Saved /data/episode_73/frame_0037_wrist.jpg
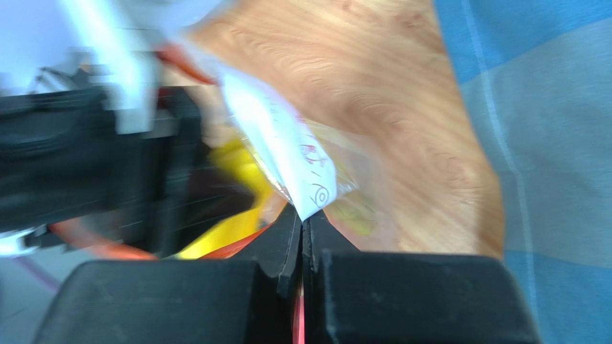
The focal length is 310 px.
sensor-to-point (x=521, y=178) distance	0.220 m
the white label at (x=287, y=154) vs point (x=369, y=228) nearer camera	the white label at (x=287, y=154)
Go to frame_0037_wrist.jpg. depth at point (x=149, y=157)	0.137 m
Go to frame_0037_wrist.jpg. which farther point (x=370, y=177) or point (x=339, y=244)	point (x=370, y=177)
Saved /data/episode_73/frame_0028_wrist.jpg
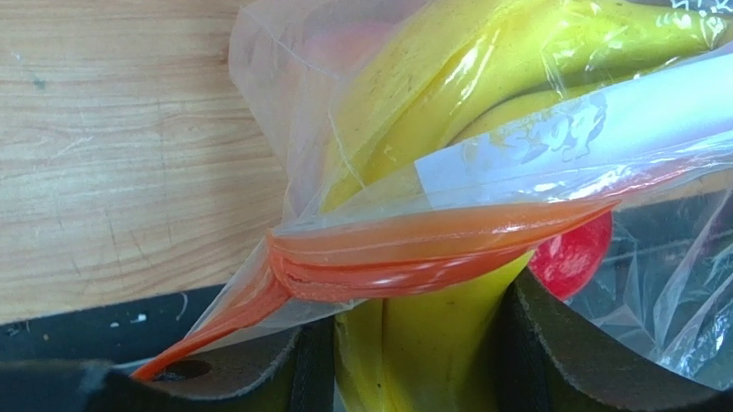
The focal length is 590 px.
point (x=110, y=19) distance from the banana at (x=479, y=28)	0.234 m
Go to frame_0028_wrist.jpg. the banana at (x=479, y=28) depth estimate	0.103 m
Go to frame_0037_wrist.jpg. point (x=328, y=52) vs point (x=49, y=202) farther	point (x=328, y=52)
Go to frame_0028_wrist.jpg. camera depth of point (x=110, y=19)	0.283 m
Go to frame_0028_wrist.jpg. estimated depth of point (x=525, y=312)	0.099 m
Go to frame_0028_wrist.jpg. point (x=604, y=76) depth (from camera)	0.110 m
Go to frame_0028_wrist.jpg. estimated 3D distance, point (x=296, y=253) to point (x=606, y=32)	0.071 m
